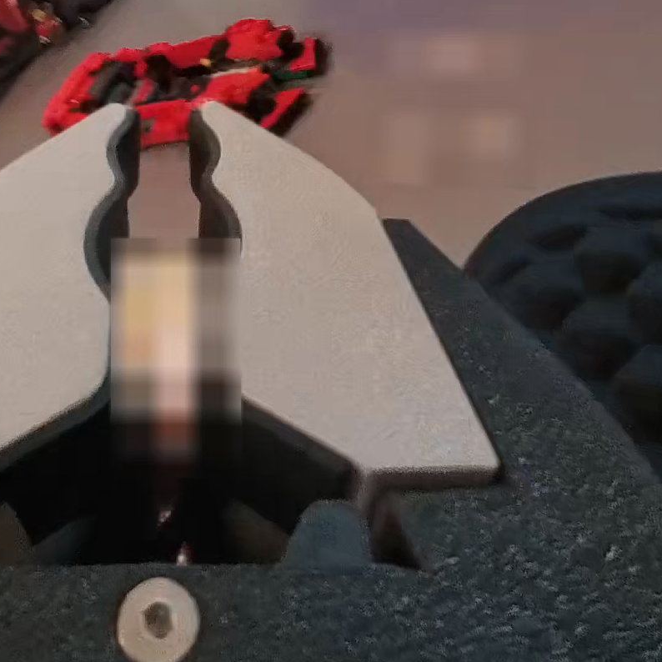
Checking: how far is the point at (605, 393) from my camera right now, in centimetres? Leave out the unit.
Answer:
17.2
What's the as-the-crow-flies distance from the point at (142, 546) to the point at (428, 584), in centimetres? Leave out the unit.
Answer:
12.5
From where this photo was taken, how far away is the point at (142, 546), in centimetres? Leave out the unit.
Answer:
17.1
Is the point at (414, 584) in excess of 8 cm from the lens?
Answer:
No
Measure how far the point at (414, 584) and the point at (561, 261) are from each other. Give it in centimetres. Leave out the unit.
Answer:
14.5
